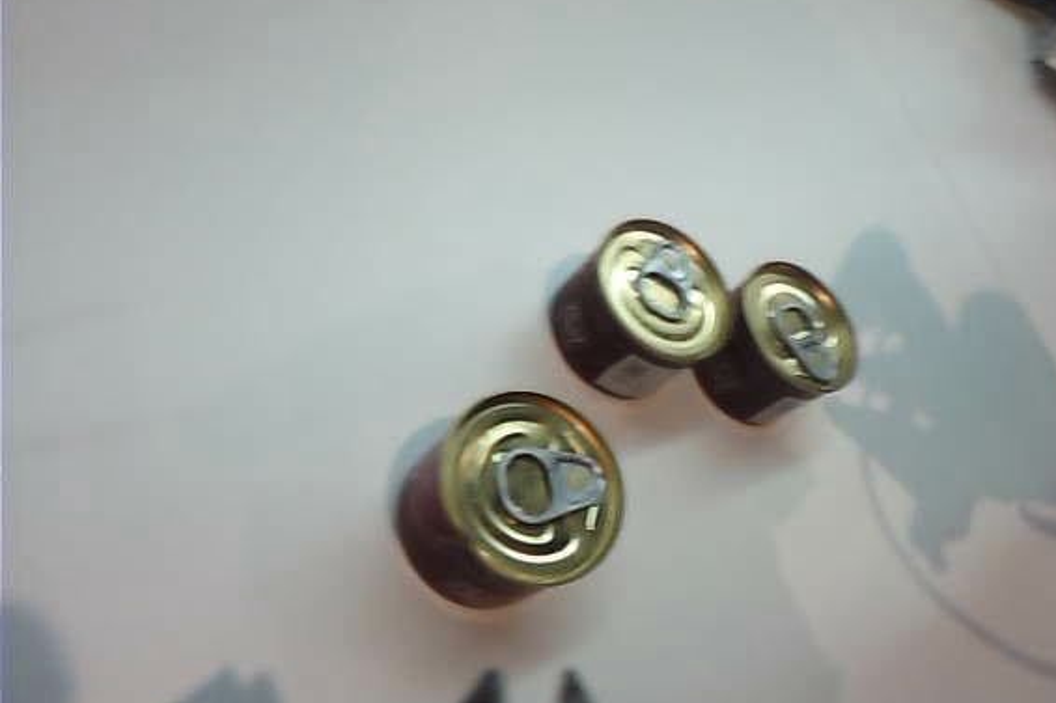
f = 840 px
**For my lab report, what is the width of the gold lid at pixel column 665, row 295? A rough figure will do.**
My estimate is 5 centimeters.

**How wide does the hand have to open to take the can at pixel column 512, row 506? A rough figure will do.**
6 centimeters

